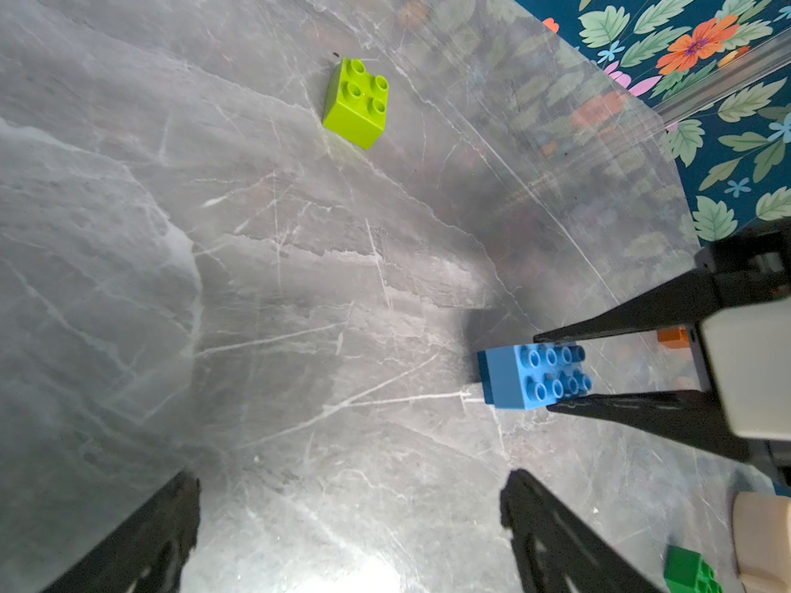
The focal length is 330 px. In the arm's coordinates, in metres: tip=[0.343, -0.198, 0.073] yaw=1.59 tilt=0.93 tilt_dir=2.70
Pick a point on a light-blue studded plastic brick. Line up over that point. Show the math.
Light-blue studded plastic brick: at (531, 375)
Going straight down, the gripper lands at: (290, 465)
Offset right in the picture ≈ 0.128 m
Offset up in the picture ≈ 0.039 m
Picture right, in the arm's axes = (cos(yaw), sin(yaw)) = (cos(1.59), sin(1.59)) = (-0.019, 1.000)
Picture up, in the arm's axes = (-sin(yaw), cos(yaw)) = (-1.000, -0.019)
Move = offset right × picture right + offset up × picture up = 0.128 × (-0.019, 1.000) + 0.039 × (-1.000, -0.019) = (-0.041, 0.127) m
New position = tip + move = (0.343, -0.198) + (-0.041, 0.127) = (0.302, -0.071) m
Length of the move = √((-0.041)² + 0.127²) = 0.133 m
Lined up before moving (within 0.02 m)? 0.133 ≥ 0.02, so no
